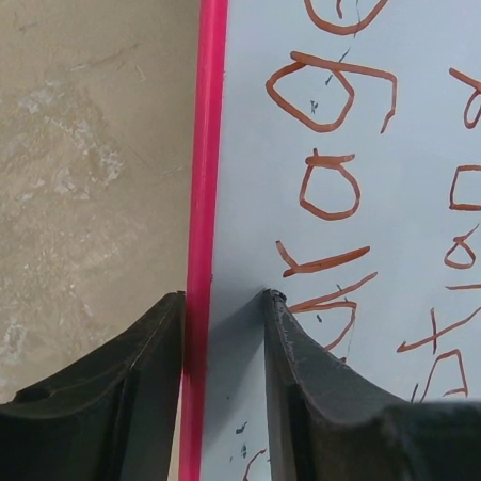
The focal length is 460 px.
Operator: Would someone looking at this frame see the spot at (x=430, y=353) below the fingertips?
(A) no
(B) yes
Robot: B
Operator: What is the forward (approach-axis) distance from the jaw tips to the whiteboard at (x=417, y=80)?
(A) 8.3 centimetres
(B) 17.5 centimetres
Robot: A
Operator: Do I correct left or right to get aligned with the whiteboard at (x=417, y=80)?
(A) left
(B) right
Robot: B
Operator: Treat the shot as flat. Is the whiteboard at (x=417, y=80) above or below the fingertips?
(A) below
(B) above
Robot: B
